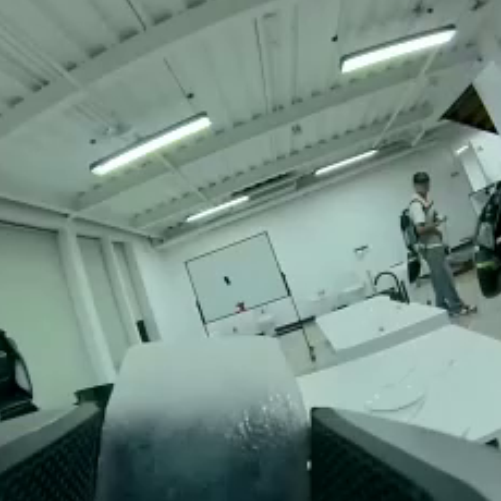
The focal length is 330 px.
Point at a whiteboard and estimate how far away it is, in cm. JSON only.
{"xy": [238, 275], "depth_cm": 433.7}
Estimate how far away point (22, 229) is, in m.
3.538
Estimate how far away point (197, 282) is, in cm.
445.2
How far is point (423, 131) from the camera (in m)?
4.564
